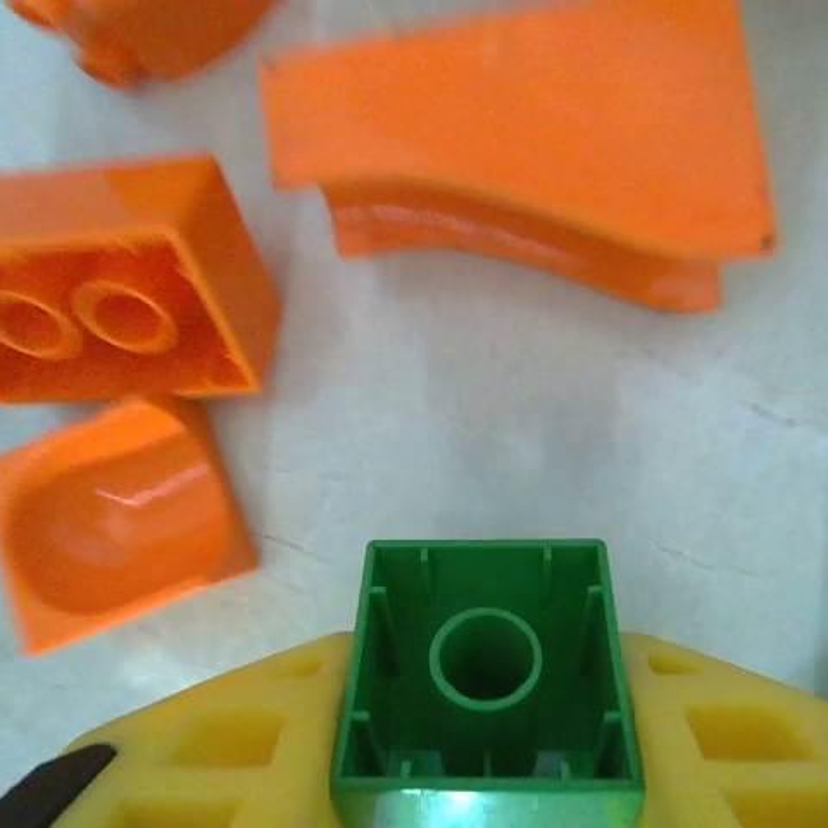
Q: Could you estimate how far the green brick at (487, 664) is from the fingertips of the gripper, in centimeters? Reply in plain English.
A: From the end effector fingertips to the green brick at (487, 664) it is 0.1 cm.
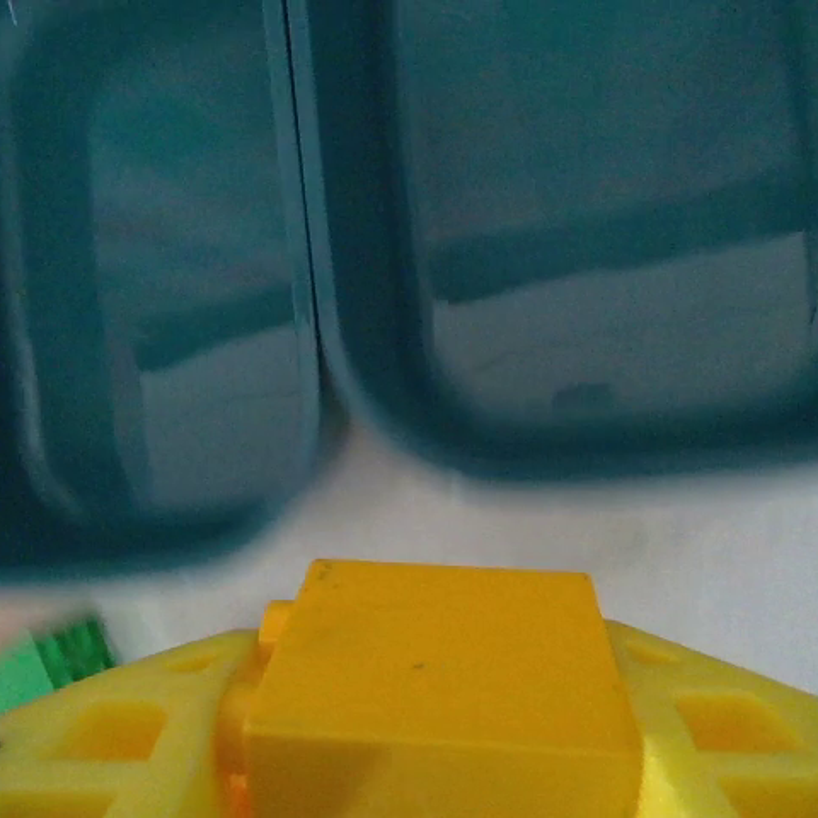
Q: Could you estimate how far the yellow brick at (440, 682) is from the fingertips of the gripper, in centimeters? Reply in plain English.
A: From the end effector fingertips to the yellow brick at (440, 682) it is 2.9 cm.
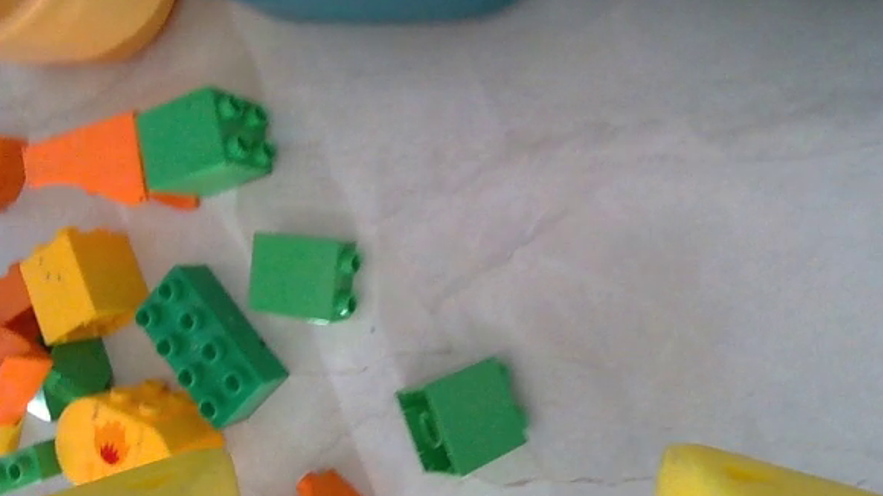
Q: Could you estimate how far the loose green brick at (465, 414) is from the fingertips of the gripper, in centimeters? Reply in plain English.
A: From the end effector fingertips to the loose green brick at (465, 414) it is 10.8 cm.
